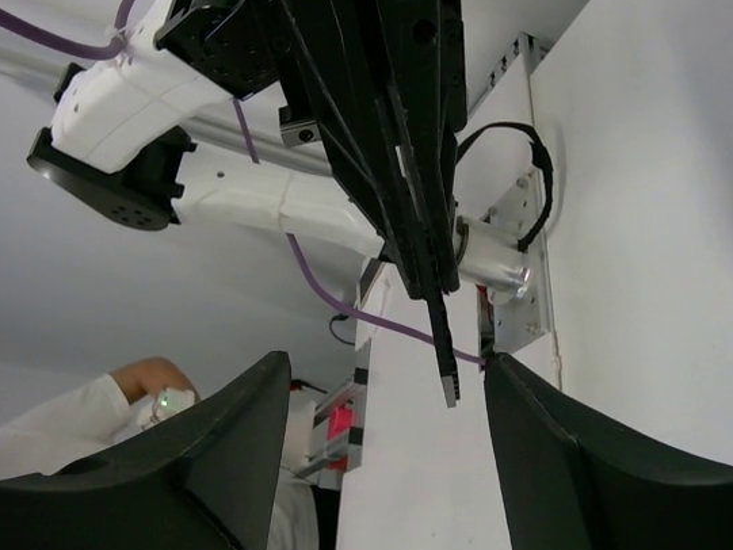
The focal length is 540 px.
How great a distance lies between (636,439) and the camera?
8.2 centimetres

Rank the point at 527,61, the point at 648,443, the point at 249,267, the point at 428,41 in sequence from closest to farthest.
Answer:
the point at 648,443 < the point at 428,41 < the point at 527,61 < the point at 249,267

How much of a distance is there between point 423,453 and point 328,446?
15.91 inches

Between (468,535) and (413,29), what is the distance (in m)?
0.51

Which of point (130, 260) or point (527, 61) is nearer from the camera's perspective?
point (527, 61)

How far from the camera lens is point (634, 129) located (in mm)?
450

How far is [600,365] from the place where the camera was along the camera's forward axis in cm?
41.8

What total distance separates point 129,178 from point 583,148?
0.42 m

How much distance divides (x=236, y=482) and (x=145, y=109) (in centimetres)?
34.0

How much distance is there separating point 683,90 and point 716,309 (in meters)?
0.19

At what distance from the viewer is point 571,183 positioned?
1.712ft

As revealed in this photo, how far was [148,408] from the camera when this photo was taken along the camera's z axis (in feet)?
3.53

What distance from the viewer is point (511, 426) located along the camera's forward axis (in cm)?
11.5

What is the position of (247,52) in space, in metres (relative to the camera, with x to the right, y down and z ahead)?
(-0.062, -0.117, 0.284)

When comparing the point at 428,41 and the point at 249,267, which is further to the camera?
the point at 249,267

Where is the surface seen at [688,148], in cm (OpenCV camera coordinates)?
(24.3, -9.6, 38.7)

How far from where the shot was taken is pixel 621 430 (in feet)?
0.29

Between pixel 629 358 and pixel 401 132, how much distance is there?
31.0 centimetres

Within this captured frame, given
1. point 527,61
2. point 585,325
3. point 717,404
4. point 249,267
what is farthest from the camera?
point 249,267

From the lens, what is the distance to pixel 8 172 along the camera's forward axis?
43.31 inches

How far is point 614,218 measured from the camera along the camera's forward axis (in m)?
0.45

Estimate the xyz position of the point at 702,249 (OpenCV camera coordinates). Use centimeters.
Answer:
(23.1, -1.7, 35.2)
